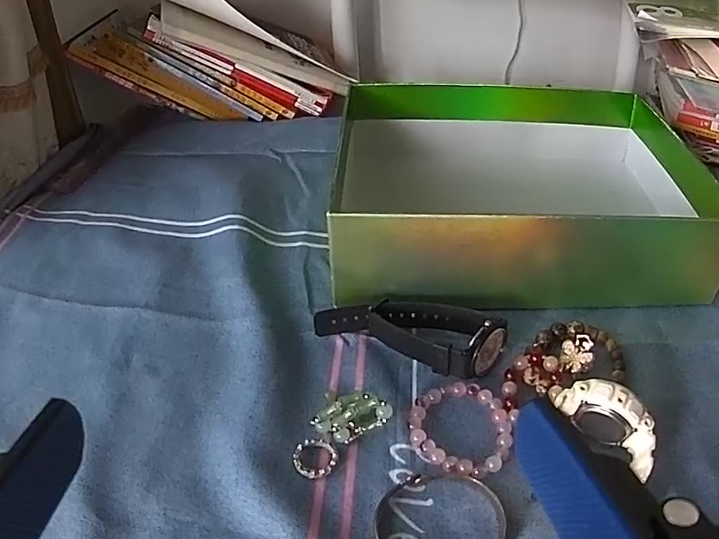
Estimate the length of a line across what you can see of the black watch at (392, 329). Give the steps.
Real size ≈ 11.1 cm
Edges: (314, 315), (502, 350)
Size in pixels = √((502 - 314)² + (350 - 315)²) = 191 px
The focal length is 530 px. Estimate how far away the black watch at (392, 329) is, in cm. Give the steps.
Distance from the camera = focal length × real size / size in pixels = 530 × 11.1 / 191 = 30.8 cm
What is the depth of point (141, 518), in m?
0.227
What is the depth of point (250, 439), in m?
0.261
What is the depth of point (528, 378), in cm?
26.5
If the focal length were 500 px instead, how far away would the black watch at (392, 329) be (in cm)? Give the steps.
Distance from the camera = focal length × real size / size in pixels = 500 × 11.1 / 191 = 29.1 cm
